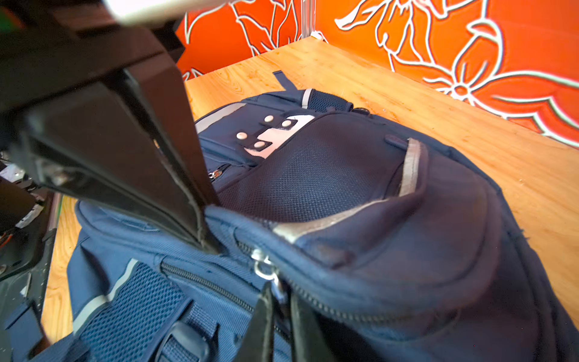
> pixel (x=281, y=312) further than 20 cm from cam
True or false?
false
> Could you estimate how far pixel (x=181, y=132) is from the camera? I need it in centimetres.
8.1 cm
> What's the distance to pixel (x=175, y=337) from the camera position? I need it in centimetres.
13.5 cm
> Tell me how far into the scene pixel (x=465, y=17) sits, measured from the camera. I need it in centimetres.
37.2 cm
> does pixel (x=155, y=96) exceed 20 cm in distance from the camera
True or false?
false
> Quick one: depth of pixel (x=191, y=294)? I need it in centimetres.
13.9 cm
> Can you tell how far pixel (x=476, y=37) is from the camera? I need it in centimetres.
37.1 cm
